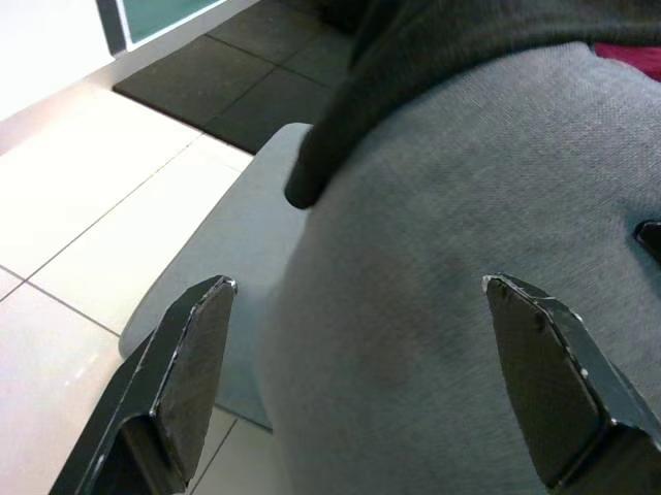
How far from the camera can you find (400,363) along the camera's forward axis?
0.156 m

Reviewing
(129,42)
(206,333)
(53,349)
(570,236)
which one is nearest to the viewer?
(206,333)

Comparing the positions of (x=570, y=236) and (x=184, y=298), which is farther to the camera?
(x=570, y=236)

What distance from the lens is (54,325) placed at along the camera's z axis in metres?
0.831

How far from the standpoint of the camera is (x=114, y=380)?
0.072 m

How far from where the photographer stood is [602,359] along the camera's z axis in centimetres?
7.5

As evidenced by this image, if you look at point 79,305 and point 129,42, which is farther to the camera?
point 129,42

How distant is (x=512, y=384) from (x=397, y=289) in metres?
0.067

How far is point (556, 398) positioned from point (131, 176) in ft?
3.662

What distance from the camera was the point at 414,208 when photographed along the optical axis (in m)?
0.157

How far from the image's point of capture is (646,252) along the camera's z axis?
138 mm

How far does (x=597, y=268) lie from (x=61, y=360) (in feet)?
3.054

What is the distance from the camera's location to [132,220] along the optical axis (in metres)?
0.968

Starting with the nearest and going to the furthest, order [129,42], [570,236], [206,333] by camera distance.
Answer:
[206,333], [570,236], [129,42]

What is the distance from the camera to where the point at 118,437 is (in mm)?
62

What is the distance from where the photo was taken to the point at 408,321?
6.08 inches

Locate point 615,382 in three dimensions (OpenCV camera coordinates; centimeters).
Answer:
(4.8, 2.3, 7.0)

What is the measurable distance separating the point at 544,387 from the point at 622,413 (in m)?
0.017

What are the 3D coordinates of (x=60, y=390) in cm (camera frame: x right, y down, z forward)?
(-51.5, 27.0, 77.5)

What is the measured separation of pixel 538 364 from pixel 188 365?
6.9cm

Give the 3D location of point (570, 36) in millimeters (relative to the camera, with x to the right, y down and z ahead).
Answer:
(91, -81, 159)

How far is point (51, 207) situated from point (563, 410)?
44.30 inches
